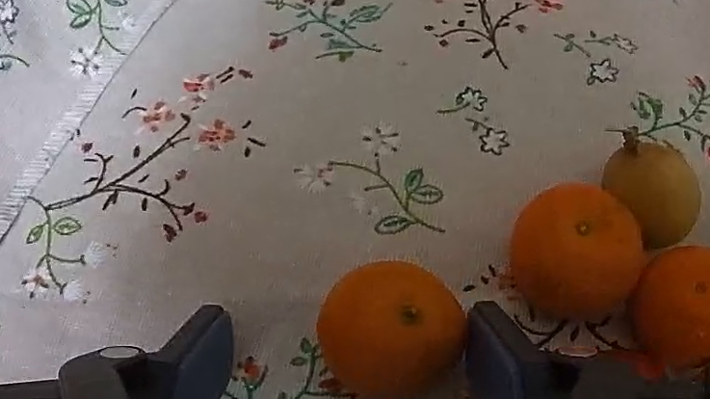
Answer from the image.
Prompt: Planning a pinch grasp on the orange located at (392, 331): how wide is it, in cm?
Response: In reality, the orange located at (392, 331) is 3.1 cm wide.

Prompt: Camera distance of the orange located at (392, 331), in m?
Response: The camera sees the orange located at (392, 331) at a depth of 0.141 m.

